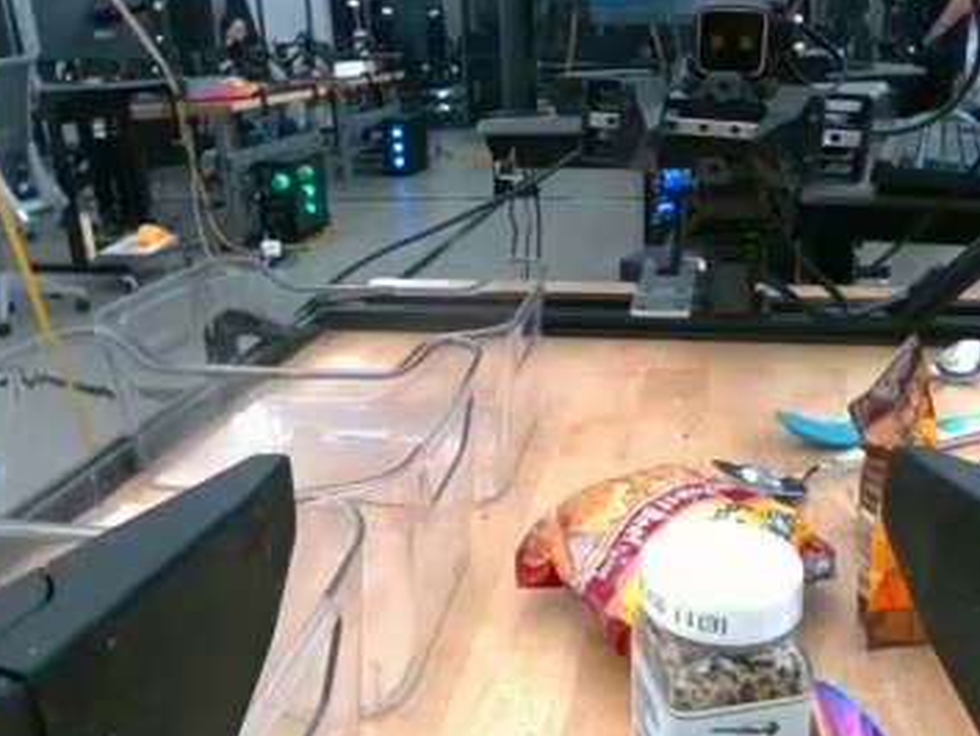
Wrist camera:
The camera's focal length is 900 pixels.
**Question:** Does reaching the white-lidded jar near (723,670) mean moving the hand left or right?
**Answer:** right

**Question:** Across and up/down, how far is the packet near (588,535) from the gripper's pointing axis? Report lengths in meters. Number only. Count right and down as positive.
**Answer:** [0.029, 0.176]

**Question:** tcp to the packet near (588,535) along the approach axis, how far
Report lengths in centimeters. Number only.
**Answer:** 25.5

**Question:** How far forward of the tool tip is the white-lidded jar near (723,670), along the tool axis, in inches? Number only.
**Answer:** 3.8

